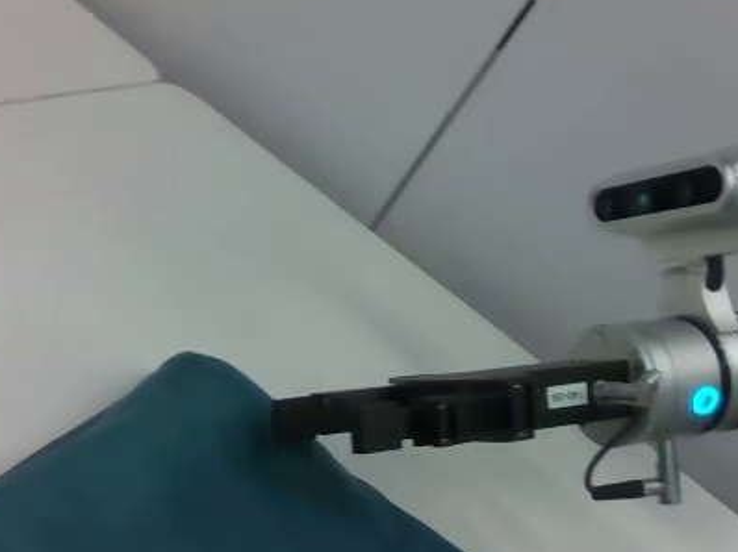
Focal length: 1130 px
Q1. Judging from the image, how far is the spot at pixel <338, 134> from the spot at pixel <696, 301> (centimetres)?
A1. 49.7 centimetres

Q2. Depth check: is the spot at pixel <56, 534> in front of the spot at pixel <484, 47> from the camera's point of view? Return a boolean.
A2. True

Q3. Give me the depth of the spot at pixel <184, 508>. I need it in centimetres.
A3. 47.6 centimetres

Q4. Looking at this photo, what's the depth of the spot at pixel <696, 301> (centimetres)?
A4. 47.3 centimetres

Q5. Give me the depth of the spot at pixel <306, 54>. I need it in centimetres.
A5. 91.8 centimetres

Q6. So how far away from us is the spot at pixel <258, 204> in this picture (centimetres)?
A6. 80.8 centimetres

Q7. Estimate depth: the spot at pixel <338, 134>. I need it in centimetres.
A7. 92.7 centimetres

